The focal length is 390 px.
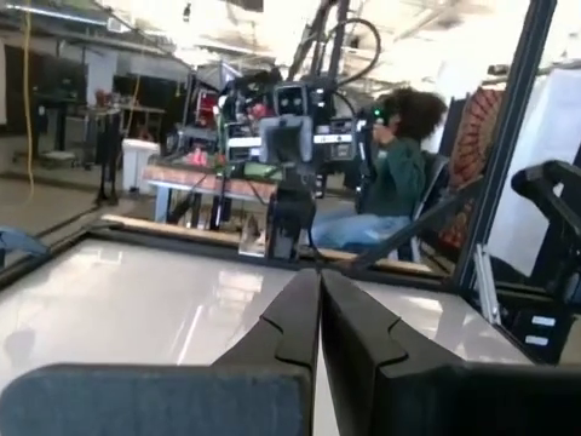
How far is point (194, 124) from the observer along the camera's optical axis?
322.6cm

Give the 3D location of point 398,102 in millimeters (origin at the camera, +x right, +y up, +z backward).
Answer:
(548, 585, -1993)

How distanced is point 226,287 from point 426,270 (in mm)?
449

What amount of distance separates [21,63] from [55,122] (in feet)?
2.519

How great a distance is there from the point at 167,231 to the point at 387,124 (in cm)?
151.6

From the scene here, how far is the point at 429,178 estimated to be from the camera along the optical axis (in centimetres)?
213.8

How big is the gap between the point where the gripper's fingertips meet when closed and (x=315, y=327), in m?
0.039

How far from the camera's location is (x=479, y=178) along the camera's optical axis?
2.373 ft

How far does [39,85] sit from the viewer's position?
4.776 m

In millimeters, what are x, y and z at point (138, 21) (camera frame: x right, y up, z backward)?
(-1846, 2388, -4724)

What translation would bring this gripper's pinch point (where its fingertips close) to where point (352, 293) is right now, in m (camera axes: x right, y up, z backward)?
(0.005, 0.003, 0.023)

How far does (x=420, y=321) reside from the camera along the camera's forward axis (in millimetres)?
622

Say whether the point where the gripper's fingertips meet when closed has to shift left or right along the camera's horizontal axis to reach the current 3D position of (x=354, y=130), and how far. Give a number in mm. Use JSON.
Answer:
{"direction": "right", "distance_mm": 73}

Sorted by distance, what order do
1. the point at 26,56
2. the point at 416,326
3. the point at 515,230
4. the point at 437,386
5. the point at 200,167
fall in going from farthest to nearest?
the point at 26,56
the point at 515,230
the point at 200,167
the point at 416,326
the point at 437,386

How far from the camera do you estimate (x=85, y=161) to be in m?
4.884

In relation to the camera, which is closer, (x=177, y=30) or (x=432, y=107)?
(x=432, y=107)

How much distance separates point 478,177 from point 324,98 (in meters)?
0.356

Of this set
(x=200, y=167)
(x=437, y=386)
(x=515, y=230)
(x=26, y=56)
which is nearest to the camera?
(x=437, y=386)

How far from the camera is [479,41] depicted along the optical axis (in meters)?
4.359

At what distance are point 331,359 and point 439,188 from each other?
2.285 metres

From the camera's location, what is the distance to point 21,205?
3.604m

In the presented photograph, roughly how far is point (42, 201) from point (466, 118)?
4.213 m

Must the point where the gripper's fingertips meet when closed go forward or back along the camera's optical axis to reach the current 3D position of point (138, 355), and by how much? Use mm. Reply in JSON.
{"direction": "forward", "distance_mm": 302}

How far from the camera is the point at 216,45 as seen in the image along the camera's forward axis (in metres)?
4.766

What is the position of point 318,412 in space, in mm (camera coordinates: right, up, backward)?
(27, -187, -375)

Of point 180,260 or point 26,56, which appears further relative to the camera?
point 26,56

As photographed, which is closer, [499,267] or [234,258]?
[234,258]
